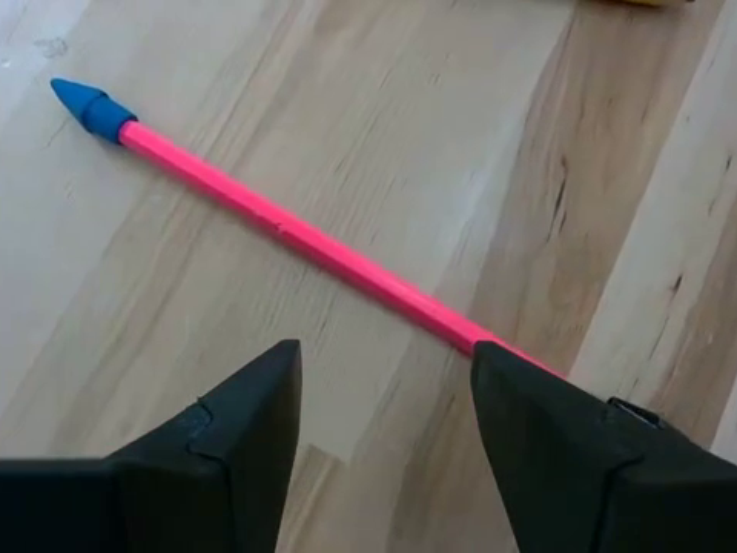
<question>Does the extended centerline of the gripper come within 0.05 m of the blue cap at (97, 112)?</question>
<answer>No.</answer>
<question>what is distance of the blue cap at (97, 112) to the camera
[m]</question>
<answer>0.137</answer>
